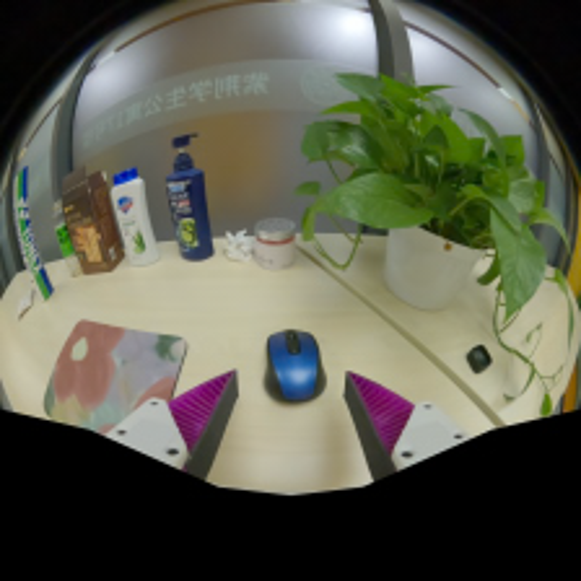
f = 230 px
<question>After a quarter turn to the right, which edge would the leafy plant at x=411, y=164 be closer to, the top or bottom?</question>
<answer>Bottom.</answer>
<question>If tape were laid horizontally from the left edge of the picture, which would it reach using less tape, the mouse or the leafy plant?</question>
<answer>The mouse.</answer>
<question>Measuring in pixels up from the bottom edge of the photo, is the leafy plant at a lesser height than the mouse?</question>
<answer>No.</answer>
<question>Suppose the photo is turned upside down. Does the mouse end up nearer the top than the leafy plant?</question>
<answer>Yes.</answer>
